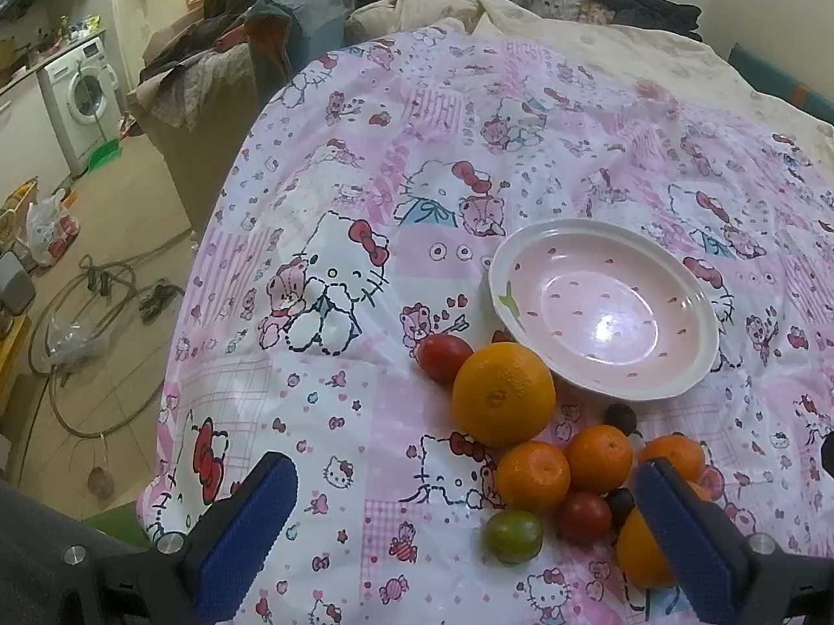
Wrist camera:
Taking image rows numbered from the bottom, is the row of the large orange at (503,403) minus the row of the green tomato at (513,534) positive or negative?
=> Positive.
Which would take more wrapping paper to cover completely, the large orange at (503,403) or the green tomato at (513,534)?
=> The large orange.
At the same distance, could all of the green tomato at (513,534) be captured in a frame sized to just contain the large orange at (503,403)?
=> Yes.
